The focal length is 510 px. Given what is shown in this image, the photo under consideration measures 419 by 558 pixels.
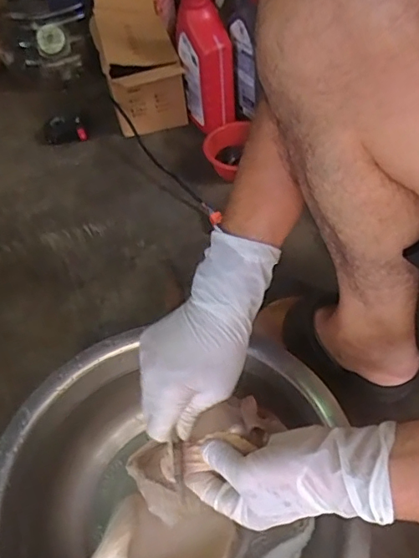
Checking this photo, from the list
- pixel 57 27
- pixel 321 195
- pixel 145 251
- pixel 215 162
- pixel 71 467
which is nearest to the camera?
pixel 321 195

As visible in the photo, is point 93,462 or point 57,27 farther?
point 57,27

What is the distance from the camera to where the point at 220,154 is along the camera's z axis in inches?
34.96

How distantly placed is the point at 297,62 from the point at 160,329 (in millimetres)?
260

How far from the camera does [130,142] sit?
0.938m

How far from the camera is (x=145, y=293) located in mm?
716

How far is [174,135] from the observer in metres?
0.952

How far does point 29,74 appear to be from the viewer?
1.069 meters

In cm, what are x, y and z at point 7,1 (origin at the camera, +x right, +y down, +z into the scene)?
(-37.3, -51.5, 94.5)

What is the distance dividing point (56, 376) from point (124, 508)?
0.474 feet

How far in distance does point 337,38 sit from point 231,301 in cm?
23.2

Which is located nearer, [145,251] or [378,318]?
[378,318]

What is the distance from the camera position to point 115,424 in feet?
1.796

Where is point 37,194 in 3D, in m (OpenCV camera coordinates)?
(-0.292, -0.144, 0.867)

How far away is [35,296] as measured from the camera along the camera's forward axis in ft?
2.387

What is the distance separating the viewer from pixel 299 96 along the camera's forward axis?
0.259 m

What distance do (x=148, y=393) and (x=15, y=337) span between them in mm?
349

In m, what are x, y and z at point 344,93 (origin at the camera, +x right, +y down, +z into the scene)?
(0.065, -0.089, 0.241)

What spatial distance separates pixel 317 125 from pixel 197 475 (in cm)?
30.0

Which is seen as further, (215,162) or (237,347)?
(215,162)

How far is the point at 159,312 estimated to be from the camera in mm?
695

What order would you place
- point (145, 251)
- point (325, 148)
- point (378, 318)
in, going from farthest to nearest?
1. point (145, 251)
2. point (378, 318)
3. point (325, 148)

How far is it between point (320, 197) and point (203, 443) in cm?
23.3
